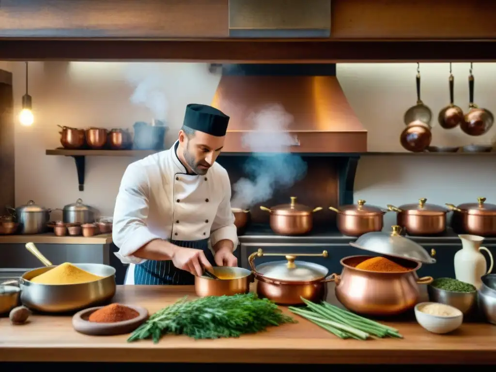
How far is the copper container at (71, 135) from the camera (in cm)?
398.6
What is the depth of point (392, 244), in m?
1.612
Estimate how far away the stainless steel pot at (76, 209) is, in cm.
398.8
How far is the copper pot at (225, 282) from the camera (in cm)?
174.0
